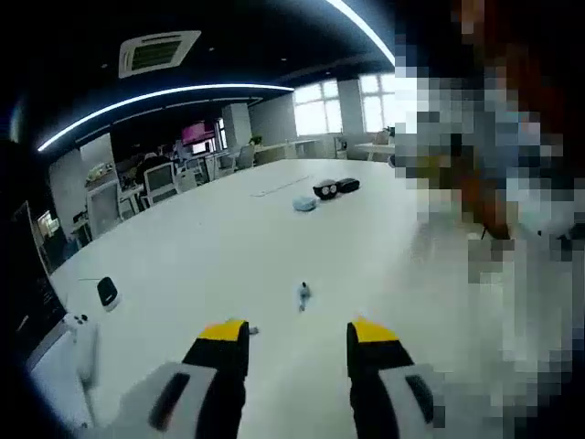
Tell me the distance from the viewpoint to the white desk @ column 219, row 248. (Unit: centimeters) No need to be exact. The scene depth at the white desk @ column 219, row 248 is 35 centimetres.
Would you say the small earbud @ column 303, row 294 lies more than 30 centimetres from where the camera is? no
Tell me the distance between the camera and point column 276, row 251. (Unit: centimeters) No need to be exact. Point column 276, row 251 has a depth from the camera of 32 centimetres.
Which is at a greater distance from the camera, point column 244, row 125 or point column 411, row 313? For point column 244, row 125 versus point column 411, row 313, the deeper object is point column 244, row 125.
